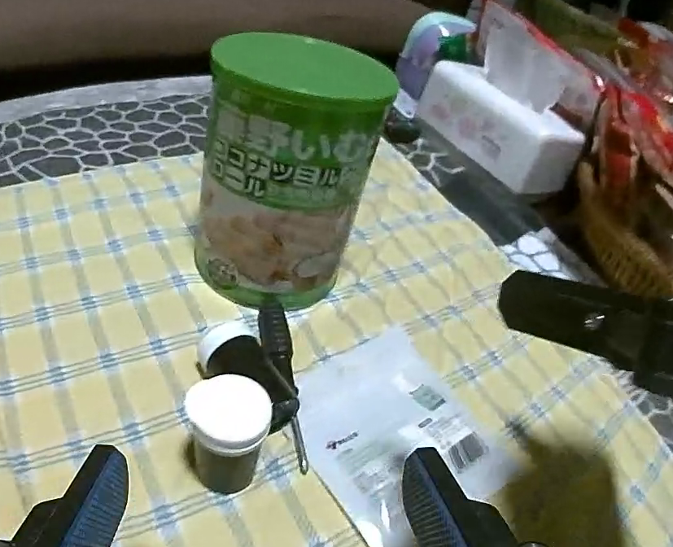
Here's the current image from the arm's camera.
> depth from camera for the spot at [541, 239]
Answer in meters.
0.463 meters.
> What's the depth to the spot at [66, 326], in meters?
Somewhere near 0.254 meters.
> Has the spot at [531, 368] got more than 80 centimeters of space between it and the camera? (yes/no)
no
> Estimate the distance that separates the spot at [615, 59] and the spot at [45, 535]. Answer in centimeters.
Estimated: 56.6 centimeters.
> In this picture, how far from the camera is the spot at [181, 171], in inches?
I'd say 15.5 inches.
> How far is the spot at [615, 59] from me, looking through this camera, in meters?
It's 0.428 meters away.
